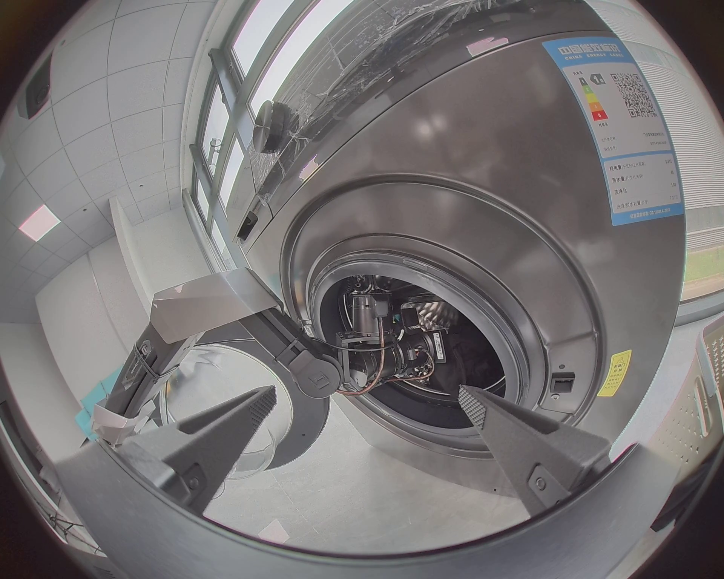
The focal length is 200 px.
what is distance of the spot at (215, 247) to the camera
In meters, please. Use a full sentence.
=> From where the picture was taken, the spot at (215, 247) is about 2.759 meters away.
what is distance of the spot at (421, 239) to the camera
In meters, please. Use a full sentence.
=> From where the picture was taken, the spot at (421, 239) is about 0.152 meters away.
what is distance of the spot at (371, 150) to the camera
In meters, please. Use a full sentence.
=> From where the picture was taken, the spot at (371, 150) is about 0.126 meters away.
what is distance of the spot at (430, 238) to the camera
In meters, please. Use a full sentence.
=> From where the picture was taken, the spot at (430, 238) is about 0.147 meters away.
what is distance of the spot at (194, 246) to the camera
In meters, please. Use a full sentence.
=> From where the picture was taken, the spot at (194, 246) is about 2.655 meters away.
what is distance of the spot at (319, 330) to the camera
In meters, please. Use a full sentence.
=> From where the picture was taken, the spot at (319, 330) is about 0.331 meters away.
